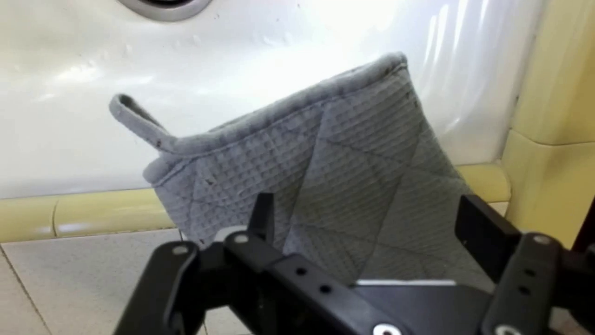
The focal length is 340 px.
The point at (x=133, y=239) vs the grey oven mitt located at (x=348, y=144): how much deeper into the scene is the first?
approximately 5.3 centimeters
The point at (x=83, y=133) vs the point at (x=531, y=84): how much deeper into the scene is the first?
approximately 6.7 centimeters
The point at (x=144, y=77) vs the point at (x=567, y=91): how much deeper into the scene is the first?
approximately 14.8 centimeters
